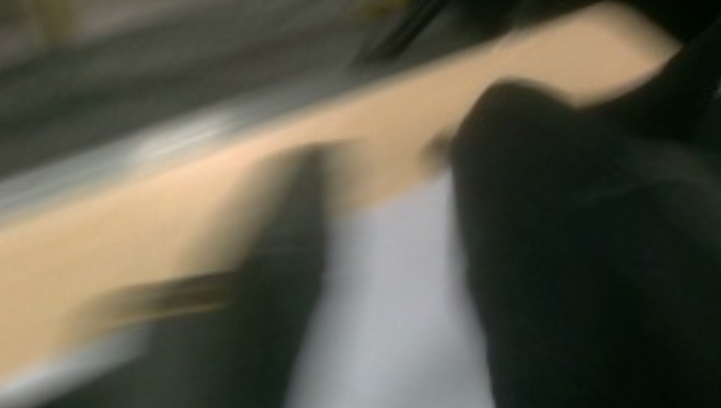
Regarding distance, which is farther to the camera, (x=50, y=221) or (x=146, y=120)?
(x=146, y=120)

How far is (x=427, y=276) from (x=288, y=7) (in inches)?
54.73

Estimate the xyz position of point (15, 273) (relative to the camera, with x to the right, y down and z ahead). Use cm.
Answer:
(-17.8, 3.5, 35.3)

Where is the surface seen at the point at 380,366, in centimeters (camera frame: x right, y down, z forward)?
(1.1, 7.9, 31.7)

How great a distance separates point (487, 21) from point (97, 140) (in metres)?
0.853

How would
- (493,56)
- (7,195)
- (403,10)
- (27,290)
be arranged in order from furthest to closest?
(403,10) > (7,195) > (493,56) > (27,290)

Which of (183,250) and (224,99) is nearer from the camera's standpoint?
(183,250)

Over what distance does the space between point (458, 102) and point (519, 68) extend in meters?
0.075

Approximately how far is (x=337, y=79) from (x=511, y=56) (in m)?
0.976

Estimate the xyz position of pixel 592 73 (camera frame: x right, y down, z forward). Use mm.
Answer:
(197, -110, 509)

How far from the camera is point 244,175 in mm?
408

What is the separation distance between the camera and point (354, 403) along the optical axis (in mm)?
304

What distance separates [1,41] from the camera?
1.399 meters

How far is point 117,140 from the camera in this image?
4.216ft

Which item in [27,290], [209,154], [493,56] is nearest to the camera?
[27,290]

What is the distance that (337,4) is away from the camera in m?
1.640

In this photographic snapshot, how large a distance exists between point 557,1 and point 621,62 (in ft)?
2.405

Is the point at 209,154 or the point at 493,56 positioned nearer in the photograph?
the point at 209,154

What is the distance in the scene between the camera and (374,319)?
13.05 inches

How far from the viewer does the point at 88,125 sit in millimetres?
1302

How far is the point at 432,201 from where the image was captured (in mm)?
384

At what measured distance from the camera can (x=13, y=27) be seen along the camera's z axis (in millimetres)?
1374

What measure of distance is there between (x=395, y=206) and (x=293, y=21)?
129.5cm
